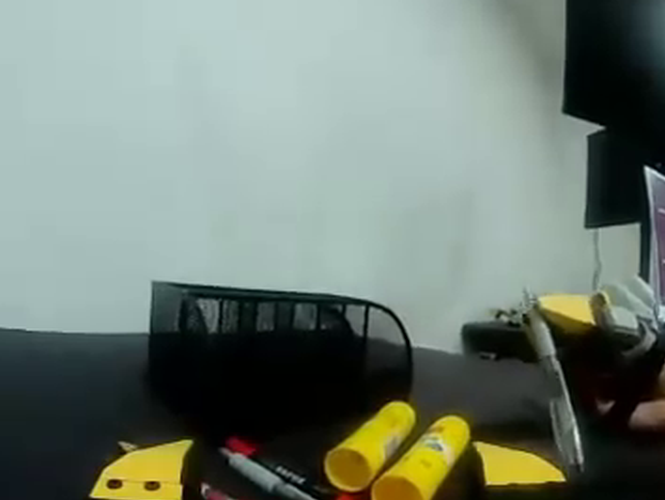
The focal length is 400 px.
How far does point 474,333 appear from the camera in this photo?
1340 mm

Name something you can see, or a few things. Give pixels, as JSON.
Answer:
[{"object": "dark wall screen", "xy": [662, 64]}, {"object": "black mesh holder", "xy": [275, 350]}]

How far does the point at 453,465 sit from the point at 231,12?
31.97 inches

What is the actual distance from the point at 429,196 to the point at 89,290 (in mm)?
912

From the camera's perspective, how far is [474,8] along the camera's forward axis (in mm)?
1398

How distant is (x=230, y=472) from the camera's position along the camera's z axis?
196 millimetres

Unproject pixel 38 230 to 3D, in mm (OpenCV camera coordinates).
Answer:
(-420, -34, 455)

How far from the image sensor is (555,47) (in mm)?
1881

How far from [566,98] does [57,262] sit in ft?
2.640

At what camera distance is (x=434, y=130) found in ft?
3.760

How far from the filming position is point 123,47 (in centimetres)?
52.9

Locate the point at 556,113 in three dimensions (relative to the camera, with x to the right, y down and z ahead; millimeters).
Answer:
(1307, -814, 1970)

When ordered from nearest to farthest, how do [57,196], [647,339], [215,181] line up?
[647,339] → [57,196] → [215,181]

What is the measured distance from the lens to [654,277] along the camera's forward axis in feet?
1.482

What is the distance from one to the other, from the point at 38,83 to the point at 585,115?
0.841 m

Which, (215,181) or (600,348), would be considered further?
(215,181)

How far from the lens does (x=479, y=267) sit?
4.429 ft

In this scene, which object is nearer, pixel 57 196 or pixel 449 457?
pixel 449 457
